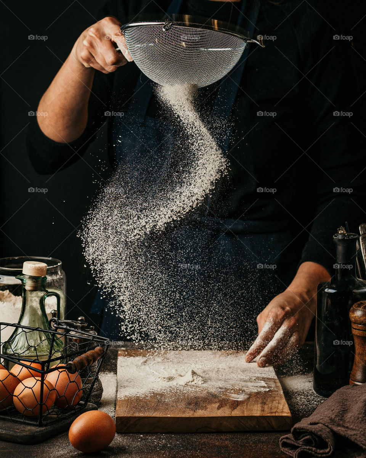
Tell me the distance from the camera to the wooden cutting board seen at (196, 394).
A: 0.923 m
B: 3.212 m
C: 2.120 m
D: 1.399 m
A

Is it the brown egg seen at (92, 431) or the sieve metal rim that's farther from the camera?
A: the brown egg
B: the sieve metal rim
B

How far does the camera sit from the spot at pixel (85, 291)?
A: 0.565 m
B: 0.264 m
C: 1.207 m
C

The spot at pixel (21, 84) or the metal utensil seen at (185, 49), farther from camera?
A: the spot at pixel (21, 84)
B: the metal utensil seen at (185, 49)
A

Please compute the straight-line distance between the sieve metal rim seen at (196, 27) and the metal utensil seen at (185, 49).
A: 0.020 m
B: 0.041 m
B

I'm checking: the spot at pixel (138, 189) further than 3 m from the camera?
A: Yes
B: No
B

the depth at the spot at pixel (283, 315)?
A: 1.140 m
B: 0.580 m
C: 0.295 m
A

